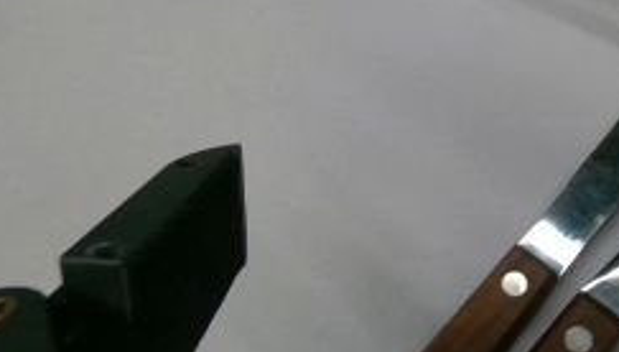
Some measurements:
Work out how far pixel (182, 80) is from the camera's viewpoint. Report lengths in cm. 20.7
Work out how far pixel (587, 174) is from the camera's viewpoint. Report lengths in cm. 13.8
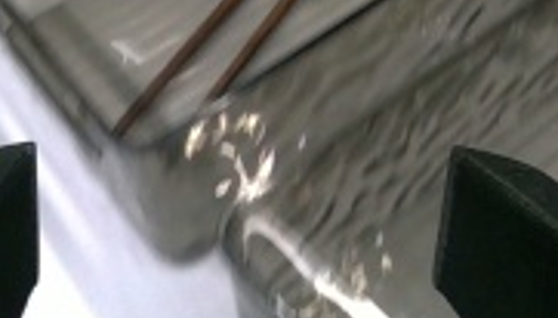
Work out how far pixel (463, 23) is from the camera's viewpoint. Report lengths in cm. 24.6
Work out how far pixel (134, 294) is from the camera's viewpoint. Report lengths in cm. 22.9
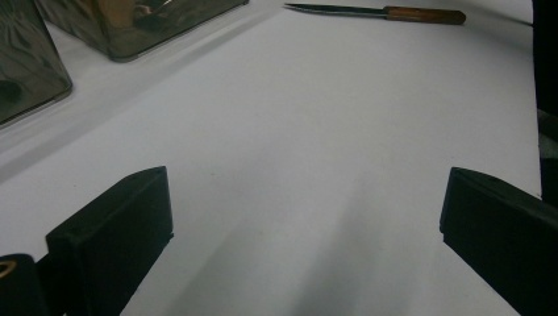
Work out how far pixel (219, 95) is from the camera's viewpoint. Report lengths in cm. 18.6
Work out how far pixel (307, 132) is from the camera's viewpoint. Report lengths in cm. 17.7
